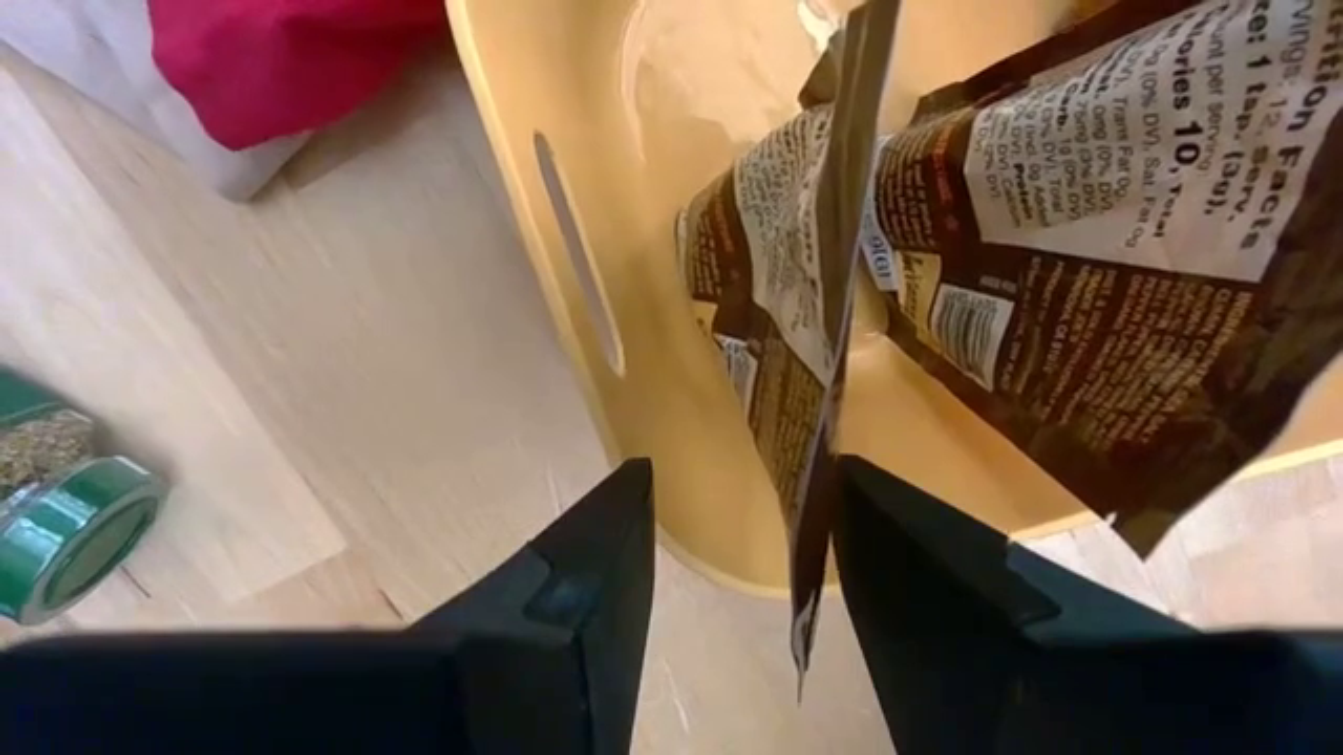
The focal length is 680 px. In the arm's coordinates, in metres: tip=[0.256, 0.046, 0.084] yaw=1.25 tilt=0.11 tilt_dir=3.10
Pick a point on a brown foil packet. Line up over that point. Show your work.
Brown foil packet: at (1102, 221)
Going straight down, the gripper lands at: (719, 370)
Gap right in the picture ≈ 0.061 m
Gap up in the picture ≈ 0.042 m
Picture right, in the arm's axes = (cos(yaw), sin(yaw)) = (cos(1.25), sin(1.25)) = (0.315, 0.949)
Picture up, in the arm's axes = (-sin(yaw), cos(yaw)) = (-0.949, 0.315)
Move = gap right × picture right + gap up × picture up = 0.061 × (0.315, 0.949) + 0.042 × (-0.949, 0.315) = (-0.021, 0.071) m
Goal = tip + move = (0.256, 0.046) + (-0.021, 0.071) = (0.235, 0.117) m
Length of the move = √((-0.021)² + 0.071²) = 0.074 m
Lined up already (within 0.02 m)? 0.074 ≥ 0.02, so no
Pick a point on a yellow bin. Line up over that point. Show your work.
Yellow bin: at (632, 87)
Going straight down, the gripper lands at: (719, 370)
Gap right in the picture ≈ -0.024 m
Gap up in the picture ≈ 0.074 m
Picture right, in the arm's axes = (cos(yaw), sin(yaw)) = (cos(1.25), sin(1.25)) = (0.315, 0.949)
Picture up, in the arm's axes = (-sin(yaw), cos(yaw)) = (-0.949, 0.315)
Move = gap right × picture right + gap up × picture up = -0.024 × (0.315, 0.949) + 0.074 × (-0.949, 0.315) = (-0.078, 0.001) m
Goal = tip + move = (0.256, 0.046) + (-0.078, 0.001) = (0.178, 0.047) m
Length of the move = √((-0.078)² + 0.001²) = 0.078 m
Lined up already (within 0.02 m)? 0.078 ≥ 0.02, so no
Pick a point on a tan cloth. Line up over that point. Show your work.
Tan cloth: at (80, 38)
Going straight down, the gripper lands at: (719, 370)
Gap right in the picture ≈ -0.161 m
Gap up in the picture ≈ 0.085 m
Picture right, in the arm's axes = (cos(yaw), sin(yaw)) = (cos(1.25), sin(1.25)) = (0.315, 0.949)
Picture up, in the arm's axes = (-sin(yaw), cos(yaw)) = (-0.949, 0.315)
Move = gap right × picture right + gap up × picture up = -0.161 × (0.315, 0.949) + 0.085 × (-0.949, 0.315) = (-0.131, -0.126) m
Goal = tip + move = (0.256, 0.046) + (-0.131, -0.126) = (0.125, -0.080) m
Length of the move = √((-0.131)² + (-0.126)²) = 0.182 m
Lined up already (within 0.02 m)? 0.182 ≥ 0.02, so no
